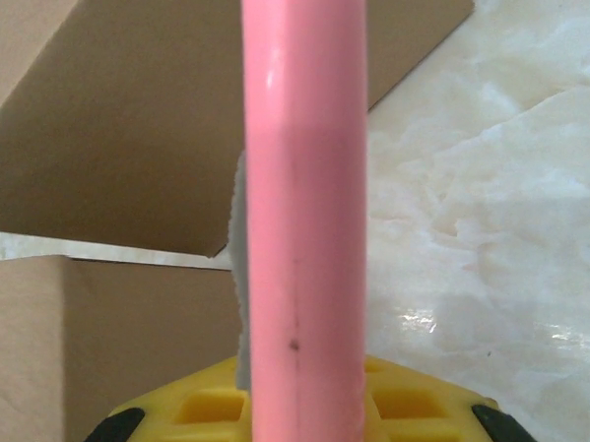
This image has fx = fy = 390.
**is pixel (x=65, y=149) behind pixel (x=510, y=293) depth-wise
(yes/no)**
No.

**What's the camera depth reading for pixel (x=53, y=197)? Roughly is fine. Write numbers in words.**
Sixteen centimetres.

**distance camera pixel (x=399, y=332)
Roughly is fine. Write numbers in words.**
Twenty-one centimetres.

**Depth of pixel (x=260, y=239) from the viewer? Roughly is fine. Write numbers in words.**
Four centimetres.

